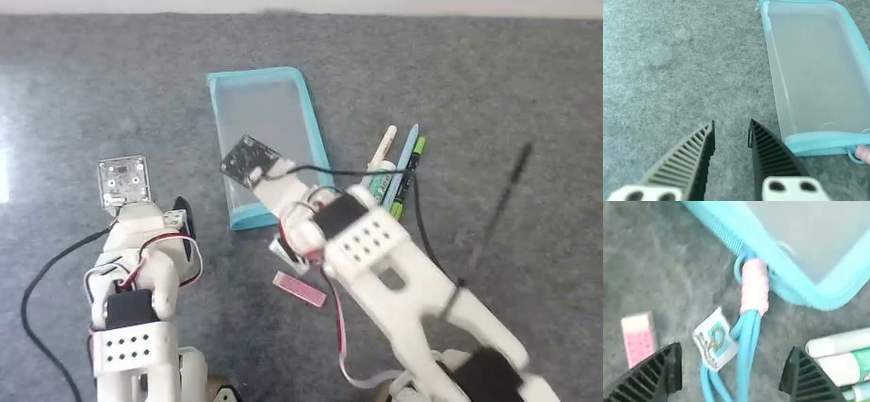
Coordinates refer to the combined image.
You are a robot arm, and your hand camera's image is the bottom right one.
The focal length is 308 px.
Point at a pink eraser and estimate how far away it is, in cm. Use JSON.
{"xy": [639, 339], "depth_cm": 17.7}
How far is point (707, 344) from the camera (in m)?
0.193
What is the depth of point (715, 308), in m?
0.192
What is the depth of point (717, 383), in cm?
19.5
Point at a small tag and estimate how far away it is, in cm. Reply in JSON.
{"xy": [715, 340], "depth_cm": 19.3}
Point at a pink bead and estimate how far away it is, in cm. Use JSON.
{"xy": [755, 283], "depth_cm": 17.5}
